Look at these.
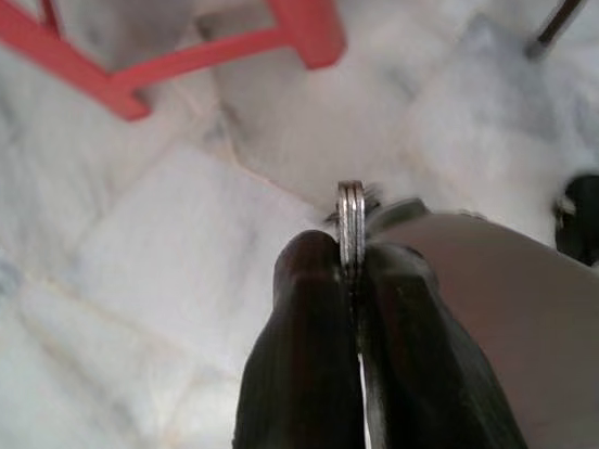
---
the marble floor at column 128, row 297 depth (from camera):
674 millimetres.
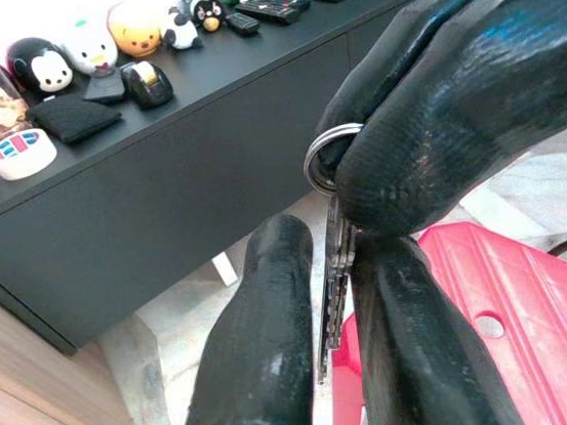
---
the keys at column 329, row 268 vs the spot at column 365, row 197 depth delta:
27 millimetres.
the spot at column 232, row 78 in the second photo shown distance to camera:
727 millimetres.
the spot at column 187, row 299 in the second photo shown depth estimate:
1082 millimetres.
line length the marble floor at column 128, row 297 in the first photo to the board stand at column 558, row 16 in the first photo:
706 millimetres.
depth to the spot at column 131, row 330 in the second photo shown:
1043 millimetres.
